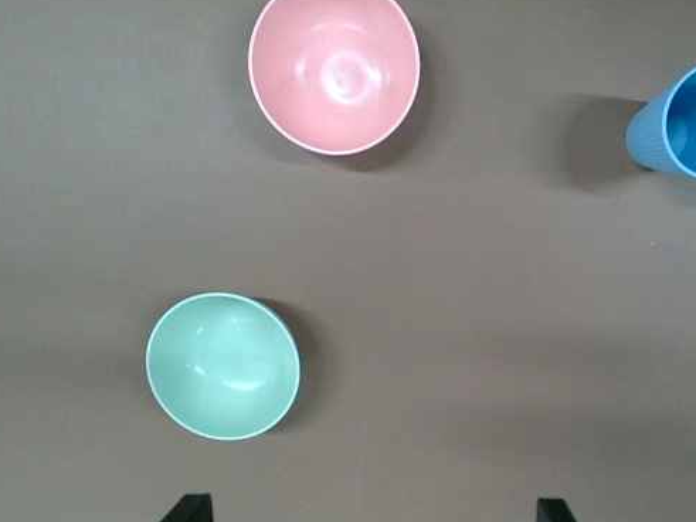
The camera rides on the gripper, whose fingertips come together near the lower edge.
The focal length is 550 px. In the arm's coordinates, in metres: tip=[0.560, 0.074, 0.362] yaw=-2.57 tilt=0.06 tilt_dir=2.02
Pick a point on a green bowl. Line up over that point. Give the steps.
Green bowl: at (221, 358)
Spot straight below the gripper: (403, 306)
Gap right in the picture ≈ -0.175 m
Gap up in the picture ≈ -0.046 m
Picture right, in the arm's axes = (cos(yaw), sin(yaw)) = (cos(-2.57), sin(-2.57)) = (-0.841, -0.541)
Picture up, in the arm's axes = (-sin(yaw), cos(yaw)) = (0.541, -0.841)
Move = gap right × picture right + gap up × picture up = -0.175 × (-0.841, -0.541) + (-0.046) × (0.541, -0.841) = (0.122, 0.133) m
Target = tip + move = (0.560, 0.074) + (0.122, 0.133) = (0.682, 0.207) m
Distance to move = √(0.122² + 0.133²) = 0.180 m
Lined up to begin with (within 0.02 m)? 0.180 ≥ 0.02, so no
